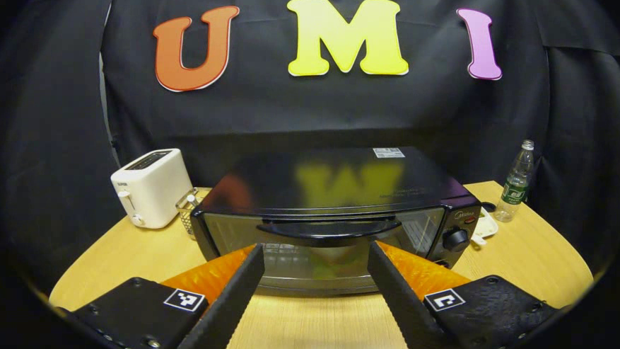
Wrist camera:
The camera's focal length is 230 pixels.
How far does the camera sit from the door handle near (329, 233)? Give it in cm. The estimated depth of the door handle near (329, 233) from the camera is 19.1 centimeters.
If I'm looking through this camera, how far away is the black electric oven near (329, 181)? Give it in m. From where the picture was taken, the black electric oven near (329, 181) is about 0.271 meters away.
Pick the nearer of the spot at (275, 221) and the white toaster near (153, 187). When the spot at (275, 221) and the white toaster near (153, 187) are compared by distance to the camera, the closer is the spot at (275, 221).
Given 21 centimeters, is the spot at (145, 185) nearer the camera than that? no
